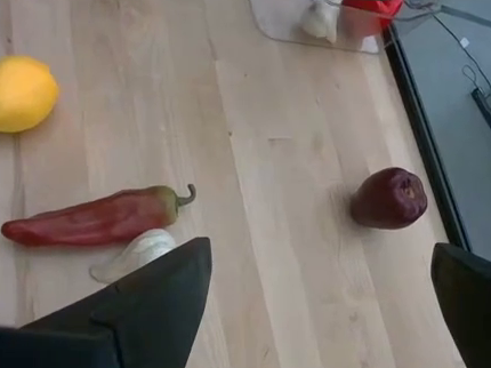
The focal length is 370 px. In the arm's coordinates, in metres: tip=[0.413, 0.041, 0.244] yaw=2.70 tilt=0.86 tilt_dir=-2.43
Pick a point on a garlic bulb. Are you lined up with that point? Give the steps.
Garlic bulb: at (147, 247)
Where the gripper would land if lowered vertically: (178, 315)
Offset right in the picture ≈ -0.036 m
Offset up in the picture ≈ 0.046 m
Picture right, in the arm's axes = (cos(yaw), sin(yaw)) = (cos(2.70), sin(2.70)) = (-0.904, 0.427)
Picture up, in the arm's axes = (-sin(yaw), cos(yaw)) = (-0.427, -0.904)
Move = offset right × picture right + offset up × picture up = -0.036 × (-0.904, 0.427) + 0.046 × (-0.427, -0.904) = (0.013, -0.057) m
New position = tip + move = (0.413, 0.041) + (0.013, -0.057) = (0.426, -0.016) m
Distance to move = √(0.013² + (-0.057)²) = 0.058 m
Lined up (within 0.02 m)? 0.058 ≥ 0.02, so no
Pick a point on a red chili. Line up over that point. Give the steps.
Red chili: at (107, 221)
Where the gripper would land if lowered vertically: (178, 315)
Offset right in the picture ≈ -0.068 m
Offset up in the picture ≈ 0.064 m
Picture right, in the arm's axes = (cos(yaw), sin(yaw)) = (cos(2.70), sin(2.70)) = (-0.904, 0.427)
Picture up, in the arm's axes = (-sin(yaw), cos(yaw)) = (-0.427, -0.904)
Move = offset right × picture right + offset up × picture up = -0.068 × (-0.904, 0.427) + 0.064 × (-0.427, -0.904) = (0.034, -0.087) m
New position = tip + move = (0.413, 0.041) + (0.034, -0.087) = (0.447, -0.046) m
Distance to move = √(0.034² + (-0.087)²) = 0.093 m
Lined up before moving (within 0.02 m)? 0.093 ≥ 0.02, so no
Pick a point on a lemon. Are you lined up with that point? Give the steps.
Lemon: at (10, 96)
Where the gripper would land if lowered vertically: (178, 315)
Offset right in the picture ≈ -0.148 m
Offset up in the picture ≈ 0.142 m
Picture right, in the arm's axes = (cos(yaw), sin(yaw)) = (cos(2.70), sin(2.70)) = (-0.904, 0.427)
Picture up, in the arm's axes = (-sin(yaw), cos(yaw)) = (-0.427, -0.904)
Move = offset right × picture right + offset up × picture up = -0.148 × (-0.904, 0.427) + 0.142 × (-0.427, -0.904) = (0.073, -0.192) m
New position = tip + move = (0.413, 0.041) + (0.073, -0.192) = (0.486, -0.151) m
Distance to move = √(0.073² + (-0.192)²) = 0.205 m
Lined up (within 0.02 m)? 0.205 ≥ 0.02, so no
